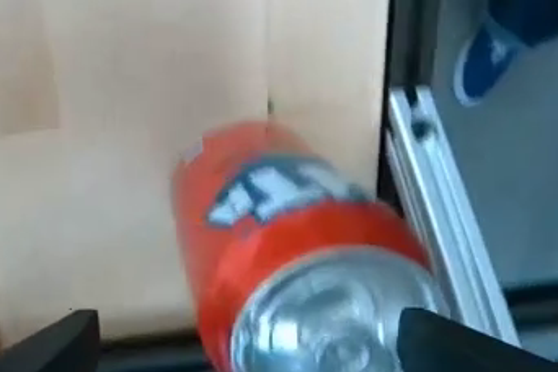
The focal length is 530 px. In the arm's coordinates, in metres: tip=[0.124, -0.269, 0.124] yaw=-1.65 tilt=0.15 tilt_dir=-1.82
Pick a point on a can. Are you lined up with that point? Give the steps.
Can: pixel (302, 255)
Going straight down, the gripper lands at: (231, 280)
Offset right in the image: about 0.016 m
Offset up in the image: about 0.008 m
Image right, in the arm's axes = (cos(yaw), sin(yaw)) = (cos(-1.65), sin(-1.65)) = (-0.079, -0.997)
Image up, in the arm's axes = (-sin(yaw), cos(yaw)) = (0.997, -0.079)
Move = offset right * image right + offset up * image up = 0.016 * (-0.079, -0.997) + 0.008 * (0.997, -0.079) = (0.007, -0.017) m
New position = tip + move = (0.124, -0.269) + (0.007, -0.017) = (0.131, -0.286) m
Length of the move = sqrt(0.007^2 + (-0.017)^2) = 0.018 m
Lined up (within 0.02 m)? 0.018 < 0.02, so yes
